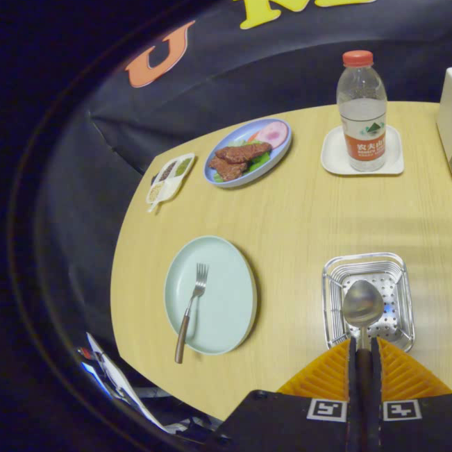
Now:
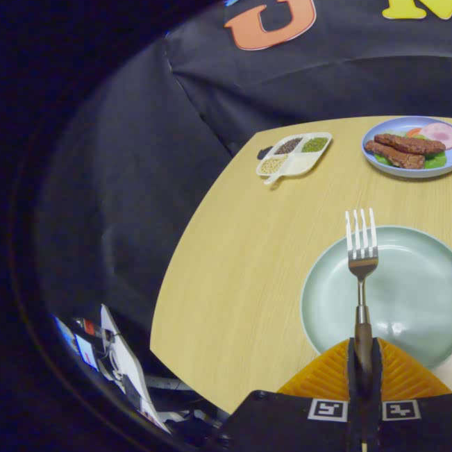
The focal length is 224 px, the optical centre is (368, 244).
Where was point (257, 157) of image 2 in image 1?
[150, 185]
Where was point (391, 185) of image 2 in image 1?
[223, 196]
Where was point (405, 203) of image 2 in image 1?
[227, 212]
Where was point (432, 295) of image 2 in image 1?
[237, 291]
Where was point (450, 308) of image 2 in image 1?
[249, 302]
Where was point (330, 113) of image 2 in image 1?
[207, 126]
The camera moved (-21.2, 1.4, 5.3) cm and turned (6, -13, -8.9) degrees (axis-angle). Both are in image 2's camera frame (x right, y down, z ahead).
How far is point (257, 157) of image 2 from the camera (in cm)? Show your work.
Match in image 1: (150, 185)
Lens distortion: too large to triangulate
Depth ≈ 48.3 cm
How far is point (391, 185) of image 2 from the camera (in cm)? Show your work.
Match in image 1: (223, 196)
Lens distortion: too large to triangulate
Depth ≈ 35.5 cm
